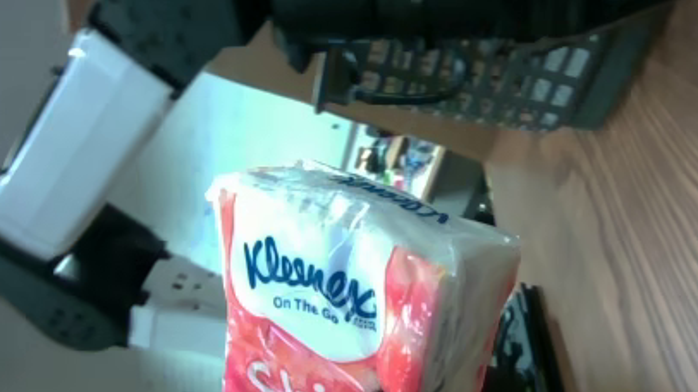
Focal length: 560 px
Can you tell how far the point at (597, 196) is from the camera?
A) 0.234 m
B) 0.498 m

B

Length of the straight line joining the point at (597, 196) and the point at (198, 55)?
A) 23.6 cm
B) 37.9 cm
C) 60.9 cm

B

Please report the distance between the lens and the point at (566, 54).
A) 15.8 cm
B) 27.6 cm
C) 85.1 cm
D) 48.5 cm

D

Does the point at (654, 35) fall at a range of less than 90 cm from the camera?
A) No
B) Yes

B

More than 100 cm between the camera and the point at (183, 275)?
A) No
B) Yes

A

